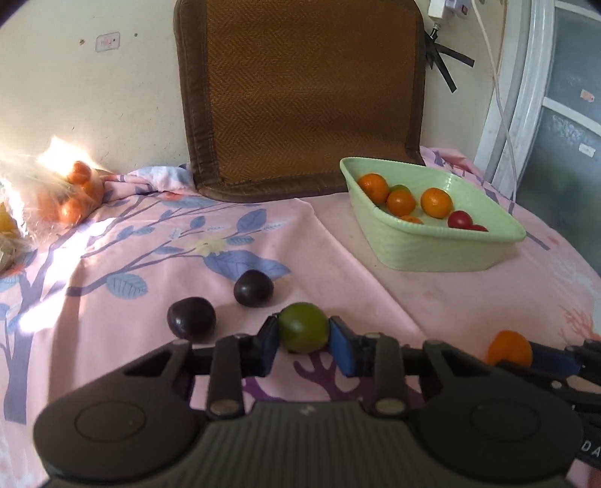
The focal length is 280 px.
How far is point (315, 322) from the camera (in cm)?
14.0
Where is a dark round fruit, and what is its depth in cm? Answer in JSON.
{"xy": [253, 288], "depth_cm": 17.3}
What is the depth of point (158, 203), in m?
0.293
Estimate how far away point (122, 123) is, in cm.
27.4
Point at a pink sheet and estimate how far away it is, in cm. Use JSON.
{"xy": [84, 305], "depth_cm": 15.4}
